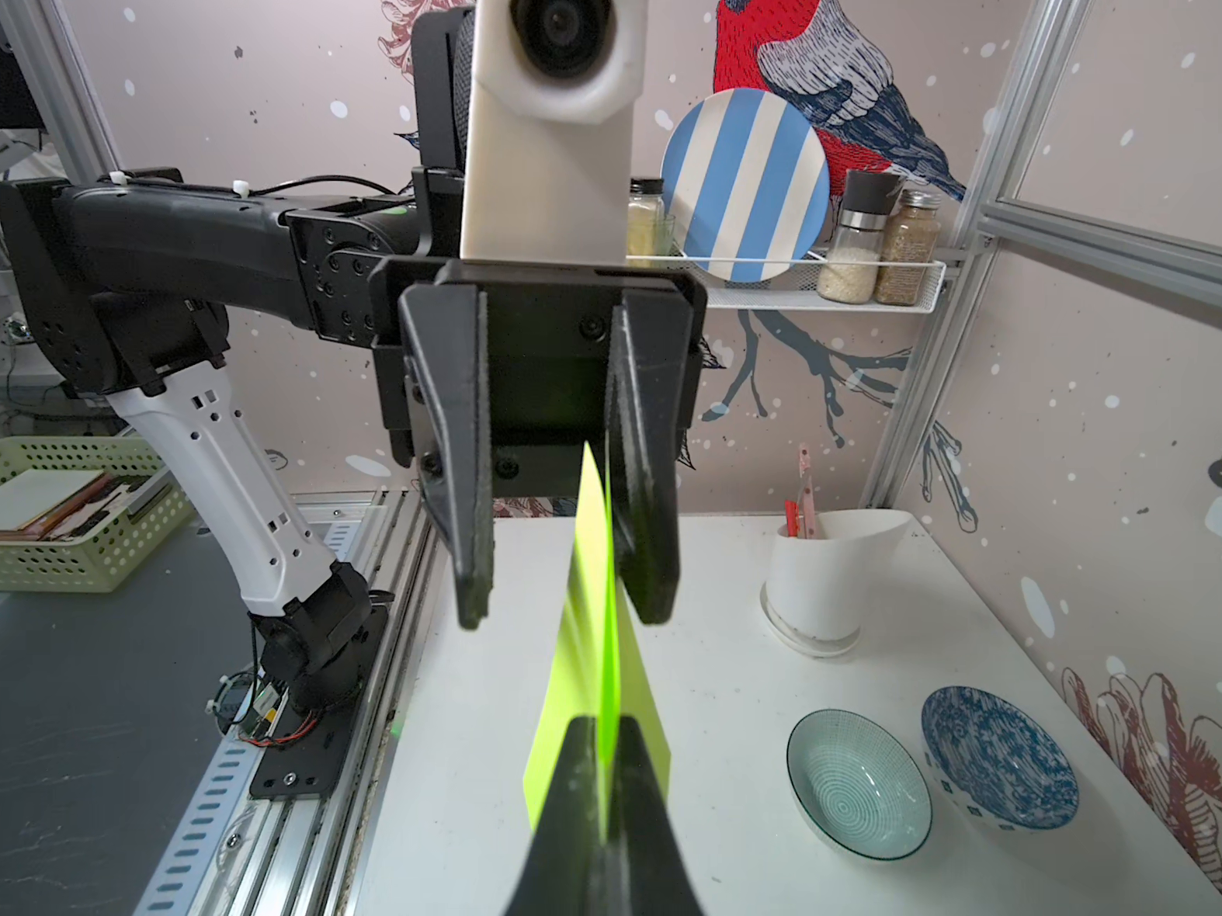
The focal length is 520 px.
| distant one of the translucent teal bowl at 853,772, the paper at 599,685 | the translucent teal bowl |
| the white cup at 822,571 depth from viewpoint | 54 cm |
